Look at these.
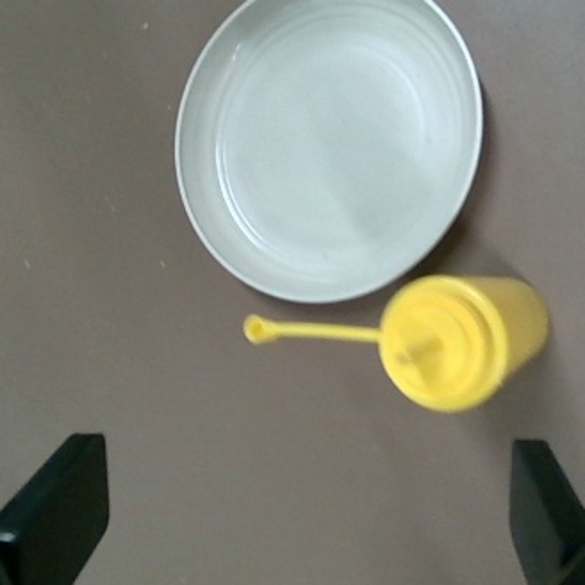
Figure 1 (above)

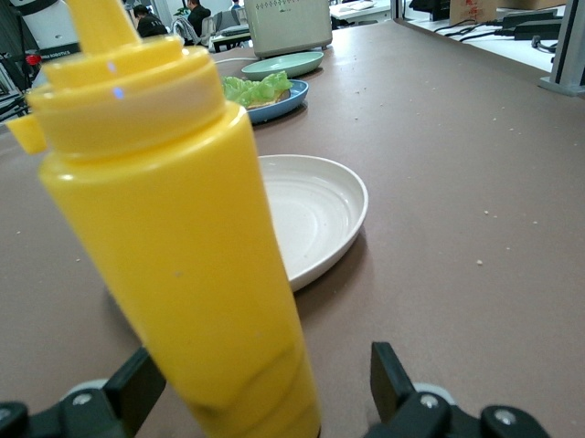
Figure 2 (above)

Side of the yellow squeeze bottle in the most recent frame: left.
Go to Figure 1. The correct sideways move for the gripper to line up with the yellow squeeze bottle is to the right.
